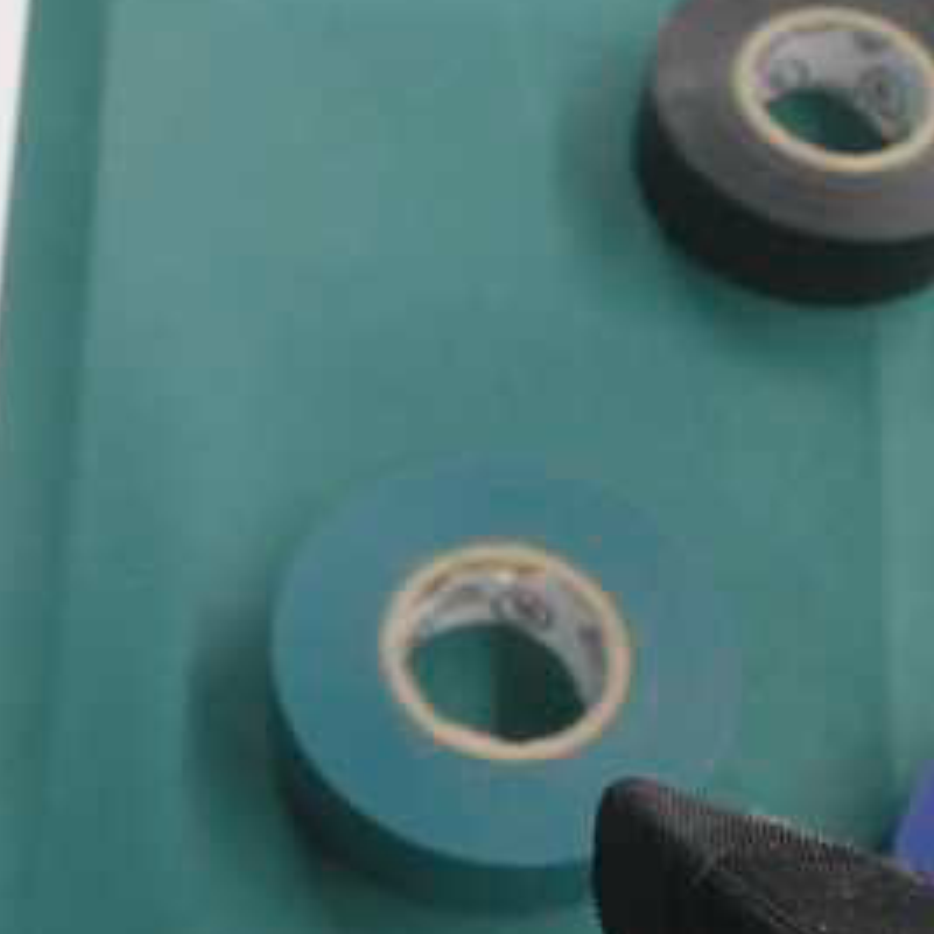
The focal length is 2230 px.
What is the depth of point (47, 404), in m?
0.372
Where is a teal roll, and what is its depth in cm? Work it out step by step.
Pixel: (463, 813)
Edge pixels: (324, 840), (643, 521)
Size in pixels = √((643 − 324)² + (840 − 521)²) = 451 px
True size ≈ 7.1 cm
Distance = focal length × true size / size in pixels = 2230 × 7.1 / 451 = 35.1 cm
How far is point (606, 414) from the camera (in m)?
0.375
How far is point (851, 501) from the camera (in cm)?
36.9
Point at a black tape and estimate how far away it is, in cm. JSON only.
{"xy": [813, 225], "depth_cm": 37.3}
